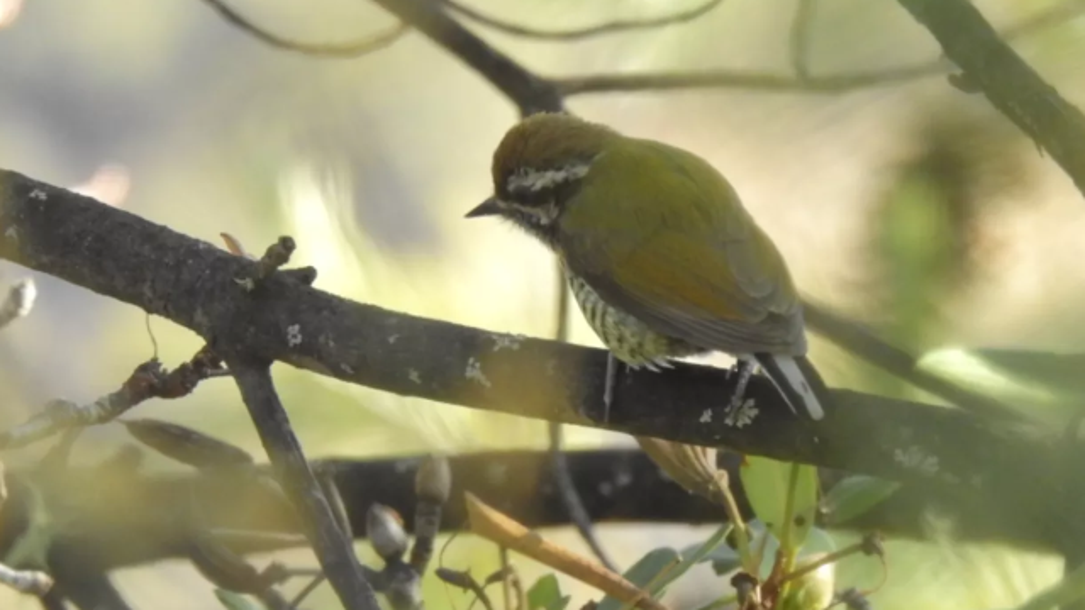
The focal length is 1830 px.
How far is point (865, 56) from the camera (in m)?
0.388
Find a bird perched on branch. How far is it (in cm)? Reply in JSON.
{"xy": [655, 253], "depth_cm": 41.6}
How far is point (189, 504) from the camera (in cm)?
44.8
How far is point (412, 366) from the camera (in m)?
0.361
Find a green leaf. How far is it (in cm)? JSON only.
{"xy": [777, 492], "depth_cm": 33.8}
